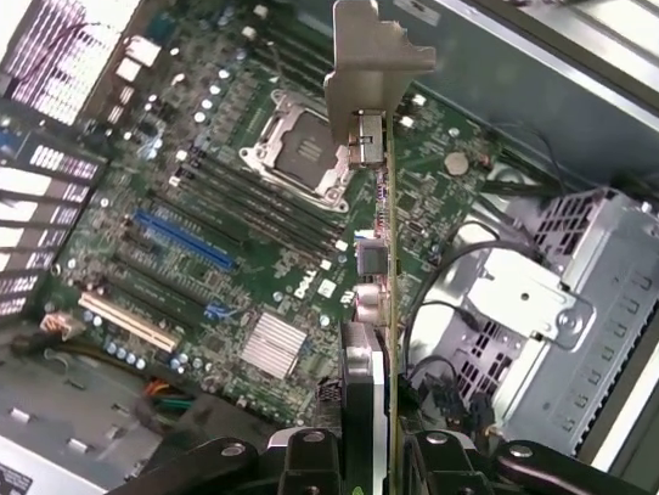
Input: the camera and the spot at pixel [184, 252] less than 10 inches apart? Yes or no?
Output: No.
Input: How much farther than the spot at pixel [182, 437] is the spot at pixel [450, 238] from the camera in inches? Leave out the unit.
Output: 4.0
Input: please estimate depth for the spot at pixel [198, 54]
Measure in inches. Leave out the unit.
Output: 16.0
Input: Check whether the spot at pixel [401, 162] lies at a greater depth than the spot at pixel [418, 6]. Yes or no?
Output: Yes.
